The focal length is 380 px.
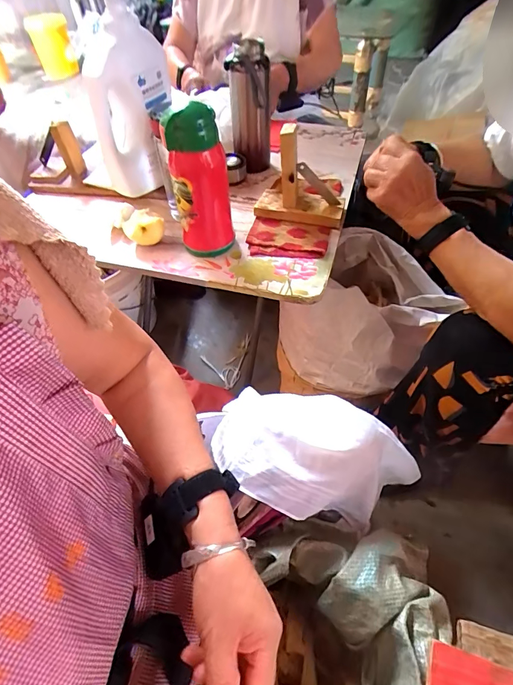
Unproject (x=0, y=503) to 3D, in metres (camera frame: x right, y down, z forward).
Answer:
(-0.138, 0.087, 0.203)

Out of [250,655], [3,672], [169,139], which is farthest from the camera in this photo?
[169,139]

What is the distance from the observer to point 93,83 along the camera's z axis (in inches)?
23.26

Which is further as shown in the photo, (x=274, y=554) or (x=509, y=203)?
(x=509, y=203)

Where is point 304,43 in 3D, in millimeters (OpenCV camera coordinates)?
(117, -731, 917)

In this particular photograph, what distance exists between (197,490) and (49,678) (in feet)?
0.464

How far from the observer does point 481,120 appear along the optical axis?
6.636ft

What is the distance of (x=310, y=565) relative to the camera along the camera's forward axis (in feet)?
1.455

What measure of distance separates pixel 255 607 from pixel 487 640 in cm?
21.7

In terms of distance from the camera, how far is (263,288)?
0.548m

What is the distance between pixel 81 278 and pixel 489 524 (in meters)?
0.910

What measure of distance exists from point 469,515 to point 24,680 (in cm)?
84.2

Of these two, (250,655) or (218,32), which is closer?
(250,655)

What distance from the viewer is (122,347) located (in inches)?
13.56

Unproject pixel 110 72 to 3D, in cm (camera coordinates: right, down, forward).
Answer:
(-22.7, -41.8, 58.1)

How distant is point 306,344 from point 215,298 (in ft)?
1.706

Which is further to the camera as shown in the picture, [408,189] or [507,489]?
[507,489]

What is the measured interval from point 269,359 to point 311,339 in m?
0.410

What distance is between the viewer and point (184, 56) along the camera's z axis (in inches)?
39.29

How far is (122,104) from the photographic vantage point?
611mm

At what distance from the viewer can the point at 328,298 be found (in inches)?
27.08

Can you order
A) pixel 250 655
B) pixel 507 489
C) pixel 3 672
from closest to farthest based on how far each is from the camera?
pixel 3 672 → pixel 250 655 → pixel 507 489

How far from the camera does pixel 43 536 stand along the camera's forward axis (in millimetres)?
219
